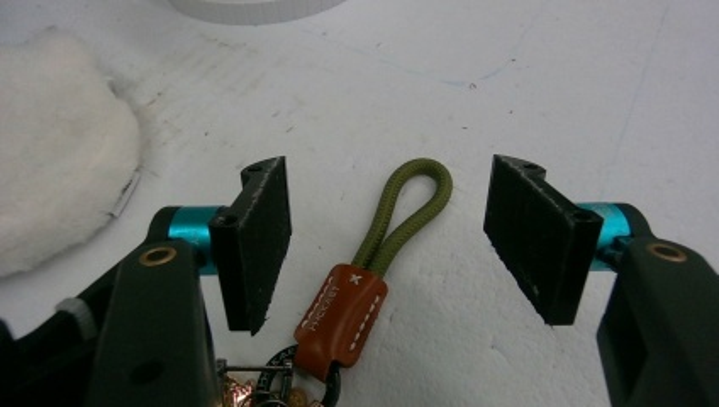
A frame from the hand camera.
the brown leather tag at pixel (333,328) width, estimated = 2.2 cm
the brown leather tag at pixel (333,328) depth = 12.2 cm
